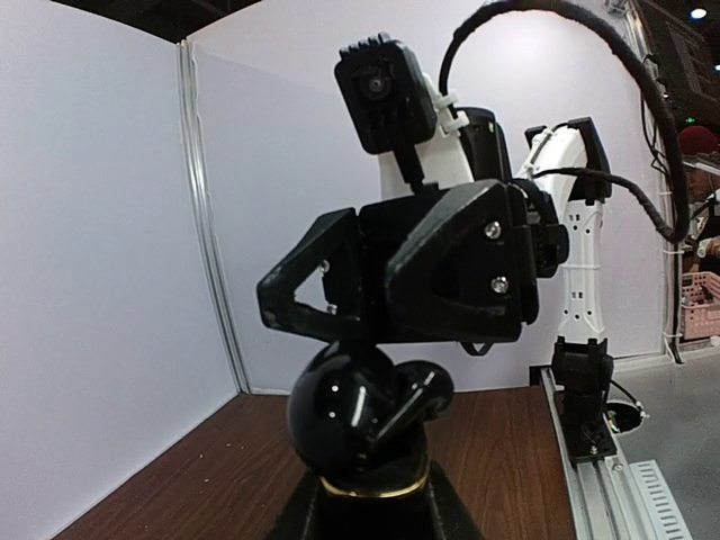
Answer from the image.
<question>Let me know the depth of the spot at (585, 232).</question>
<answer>44.0 cm</answer>
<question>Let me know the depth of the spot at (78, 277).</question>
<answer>53.8 cm</answer>
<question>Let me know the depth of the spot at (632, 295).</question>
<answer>62.8 cm</answer>
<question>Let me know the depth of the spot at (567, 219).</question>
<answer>45.0 cm</answer>
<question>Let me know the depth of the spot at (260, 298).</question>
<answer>11.8 cm</answer>
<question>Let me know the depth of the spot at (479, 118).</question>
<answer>22.2 cm</answer>
